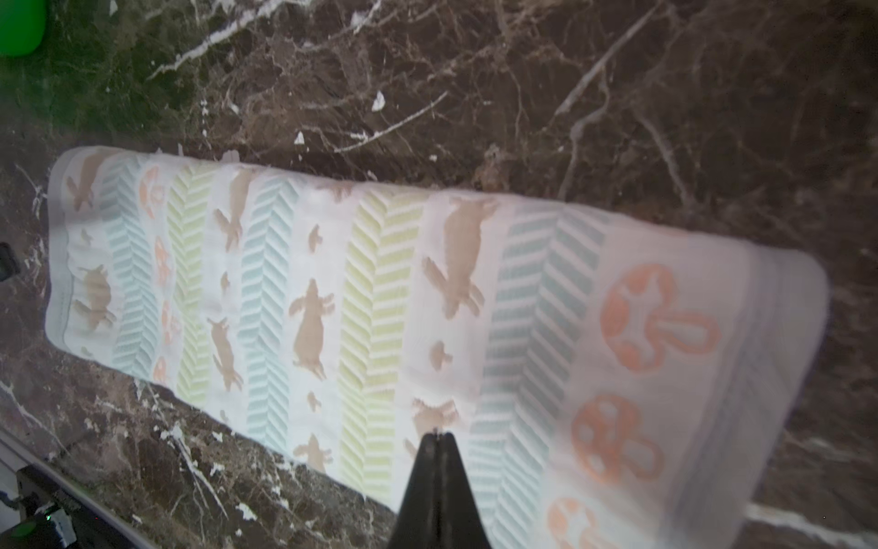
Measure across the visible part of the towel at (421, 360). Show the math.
Actual size ≈ 13.3 cm
Endpoints: (402, 496), (446, 189)
Apparent size = √((446 − 402)² + (496 − 189)²) = 310 px
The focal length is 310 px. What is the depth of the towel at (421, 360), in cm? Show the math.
Distance from the camera = focal length × actual size / apparent size = 310 × 13.3 / 310 = 13.3 cm
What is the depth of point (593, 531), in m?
0.11
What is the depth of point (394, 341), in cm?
13.0
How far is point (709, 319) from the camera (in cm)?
8.9
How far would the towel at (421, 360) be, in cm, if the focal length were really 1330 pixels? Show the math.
Distance from the camera = focal length × actual size / apparent size = 1330 × 13.3 / 310 = 57.1 cm
